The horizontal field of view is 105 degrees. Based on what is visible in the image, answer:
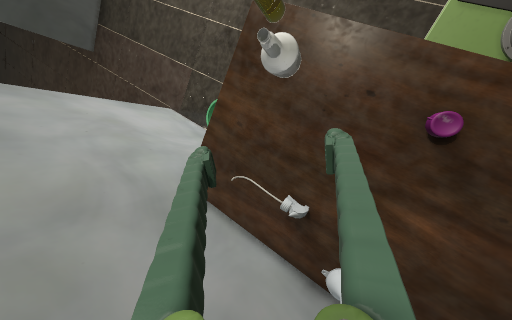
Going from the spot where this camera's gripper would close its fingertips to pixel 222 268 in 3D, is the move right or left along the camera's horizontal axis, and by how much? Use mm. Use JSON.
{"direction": "left", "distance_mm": 105}

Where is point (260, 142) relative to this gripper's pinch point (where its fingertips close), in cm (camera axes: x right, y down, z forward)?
(0.1, -5.0, 40.8)

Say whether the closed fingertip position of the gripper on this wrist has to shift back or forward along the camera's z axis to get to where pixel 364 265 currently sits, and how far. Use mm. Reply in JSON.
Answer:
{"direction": "back", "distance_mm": 165}

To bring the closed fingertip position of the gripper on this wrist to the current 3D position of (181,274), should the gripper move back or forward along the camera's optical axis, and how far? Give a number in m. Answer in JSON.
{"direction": "back", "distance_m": 0.156}

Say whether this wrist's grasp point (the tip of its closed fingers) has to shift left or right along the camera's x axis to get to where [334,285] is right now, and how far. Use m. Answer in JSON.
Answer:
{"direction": "right", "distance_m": 0.210}

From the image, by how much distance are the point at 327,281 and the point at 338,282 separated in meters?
0.04

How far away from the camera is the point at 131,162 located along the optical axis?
79.8 centimetres

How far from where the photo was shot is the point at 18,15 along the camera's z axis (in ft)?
5.59

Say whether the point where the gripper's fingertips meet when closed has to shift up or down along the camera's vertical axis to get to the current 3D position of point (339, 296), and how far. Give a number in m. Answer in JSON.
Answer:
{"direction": "down", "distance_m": 0.382}

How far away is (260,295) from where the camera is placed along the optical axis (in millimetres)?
507

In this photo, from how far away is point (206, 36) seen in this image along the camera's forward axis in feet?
5.21

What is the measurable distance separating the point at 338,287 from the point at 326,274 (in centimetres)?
5.1

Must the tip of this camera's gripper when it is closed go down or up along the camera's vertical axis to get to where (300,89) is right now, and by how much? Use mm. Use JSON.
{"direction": "up", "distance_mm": 198}

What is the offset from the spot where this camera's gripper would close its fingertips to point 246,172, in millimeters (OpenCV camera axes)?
(-47, 50, 443)

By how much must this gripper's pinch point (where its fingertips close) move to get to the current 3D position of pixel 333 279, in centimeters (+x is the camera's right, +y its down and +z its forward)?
(21.1, 35.4, 33.5)

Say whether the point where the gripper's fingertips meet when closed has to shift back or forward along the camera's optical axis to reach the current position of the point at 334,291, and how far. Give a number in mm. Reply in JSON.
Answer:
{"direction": "forward", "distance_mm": 323}

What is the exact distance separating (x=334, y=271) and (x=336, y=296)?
0.203 feet

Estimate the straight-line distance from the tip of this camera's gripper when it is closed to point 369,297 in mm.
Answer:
182

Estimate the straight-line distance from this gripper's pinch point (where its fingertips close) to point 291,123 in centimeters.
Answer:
38.4

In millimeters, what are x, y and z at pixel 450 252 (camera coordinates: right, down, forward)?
(463, 220, 465)
